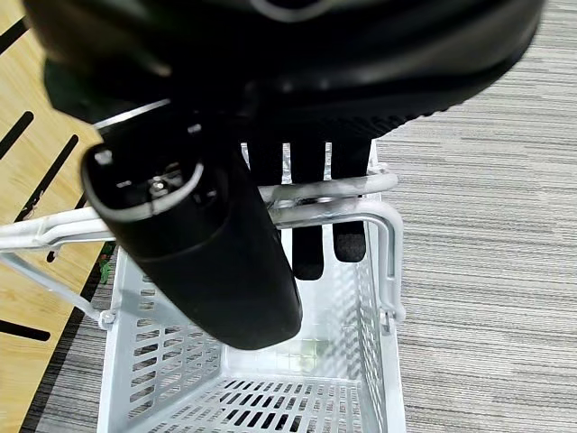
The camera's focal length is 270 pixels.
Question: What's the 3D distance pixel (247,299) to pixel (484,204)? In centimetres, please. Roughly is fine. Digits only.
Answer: 89

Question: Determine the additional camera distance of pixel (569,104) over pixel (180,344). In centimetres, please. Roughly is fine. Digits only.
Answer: 63

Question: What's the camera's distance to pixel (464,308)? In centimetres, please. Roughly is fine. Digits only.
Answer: 62

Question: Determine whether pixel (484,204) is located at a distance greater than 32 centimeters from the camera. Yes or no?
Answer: Yes.

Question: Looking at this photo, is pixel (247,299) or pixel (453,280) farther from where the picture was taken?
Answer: pixel (453,280)

